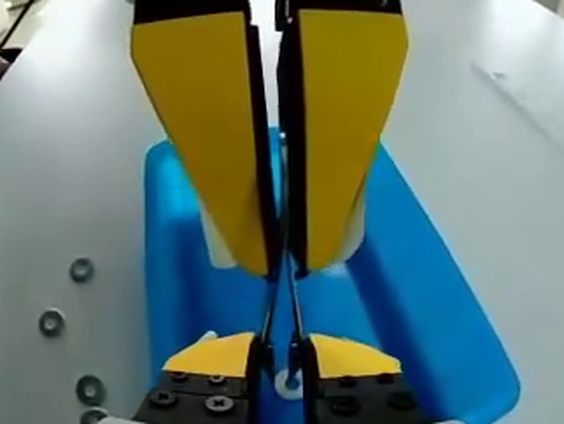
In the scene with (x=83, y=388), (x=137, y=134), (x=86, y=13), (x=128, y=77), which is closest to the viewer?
(x=83, y=388)

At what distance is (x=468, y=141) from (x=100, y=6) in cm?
58.9

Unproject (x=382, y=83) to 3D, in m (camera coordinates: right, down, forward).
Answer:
(0.018, -0.023, 0.062)

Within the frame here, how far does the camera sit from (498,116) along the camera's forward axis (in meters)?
0.310

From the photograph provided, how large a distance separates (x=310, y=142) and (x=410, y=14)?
0.552 metres

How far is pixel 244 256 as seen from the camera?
66 millimetres

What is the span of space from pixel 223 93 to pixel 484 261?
20.3cm

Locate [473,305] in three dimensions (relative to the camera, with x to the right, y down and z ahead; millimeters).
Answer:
(73, 38, 127)

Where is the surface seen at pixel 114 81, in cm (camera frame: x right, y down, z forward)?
(-16.7, -12.5, 32.4)

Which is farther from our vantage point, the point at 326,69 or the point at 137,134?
the point at 137,134

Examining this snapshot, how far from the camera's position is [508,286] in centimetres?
19.0

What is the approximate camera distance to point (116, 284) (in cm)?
18.5

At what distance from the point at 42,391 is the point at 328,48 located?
7.53 inches

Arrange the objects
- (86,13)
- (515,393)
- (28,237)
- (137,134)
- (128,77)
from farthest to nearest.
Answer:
(86,13)
(128,77)
(137,134)
(28,237)
(515,393)

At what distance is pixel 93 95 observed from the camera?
0.307 m

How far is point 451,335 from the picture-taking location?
0.139m

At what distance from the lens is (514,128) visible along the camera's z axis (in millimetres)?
299

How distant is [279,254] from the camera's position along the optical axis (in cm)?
6.9

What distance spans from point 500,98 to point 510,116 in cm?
3.2

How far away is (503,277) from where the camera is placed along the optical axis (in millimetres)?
195

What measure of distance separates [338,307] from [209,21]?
15.4 centimetres

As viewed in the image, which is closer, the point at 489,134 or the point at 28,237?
the point at 28,237
